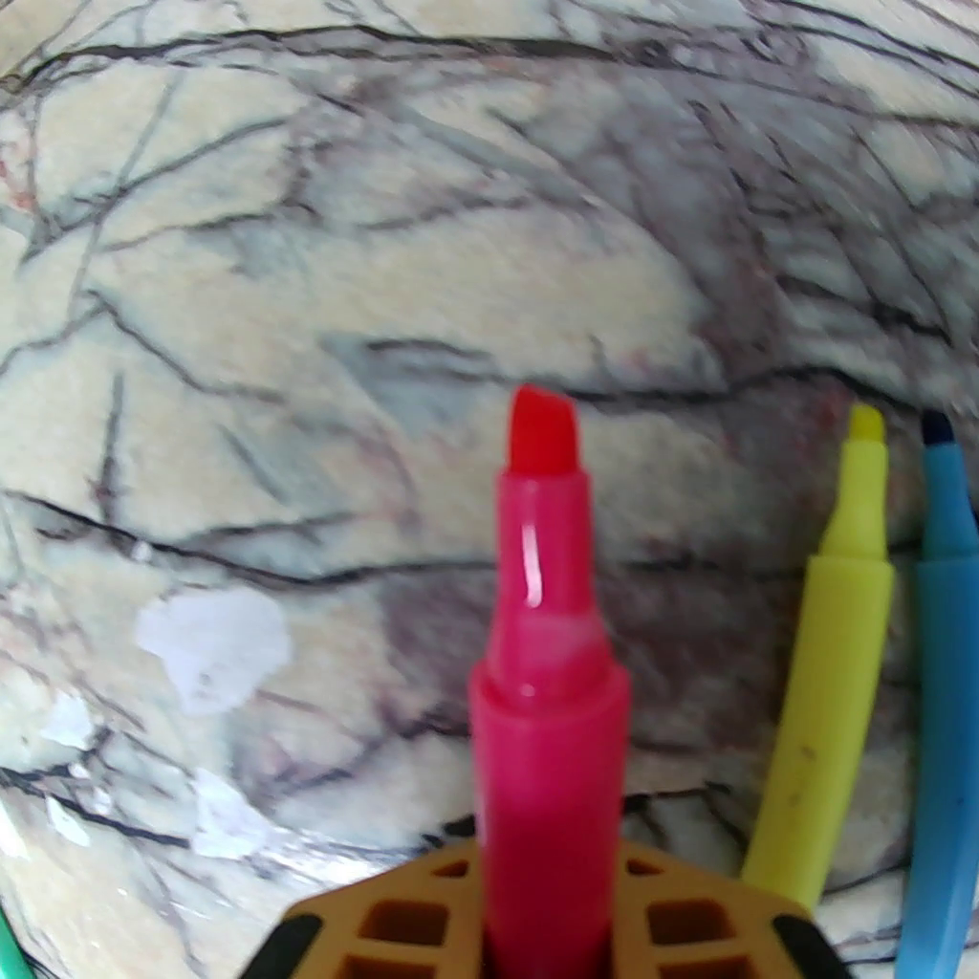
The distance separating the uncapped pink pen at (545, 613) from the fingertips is 0.053 meters.
